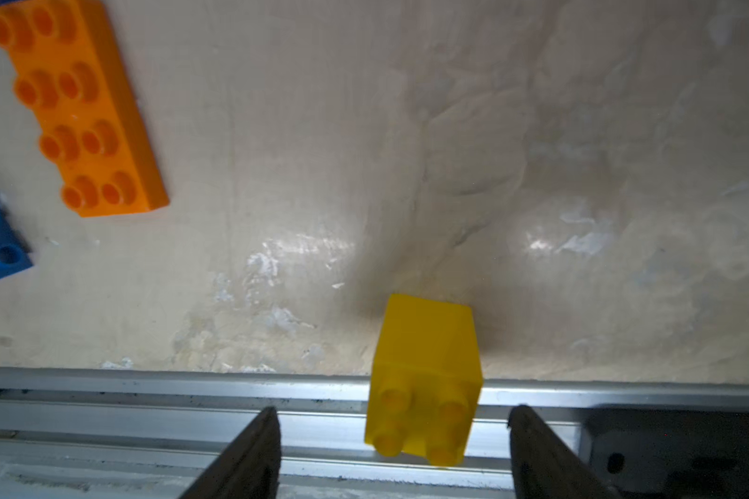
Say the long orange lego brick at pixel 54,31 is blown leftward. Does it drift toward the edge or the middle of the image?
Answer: The edge.
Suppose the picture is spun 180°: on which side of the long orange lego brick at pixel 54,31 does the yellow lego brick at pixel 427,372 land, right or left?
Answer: Left.
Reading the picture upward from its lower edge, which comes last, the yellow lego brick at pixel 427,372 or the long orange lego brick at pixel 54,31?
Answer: The long orange lego brick.
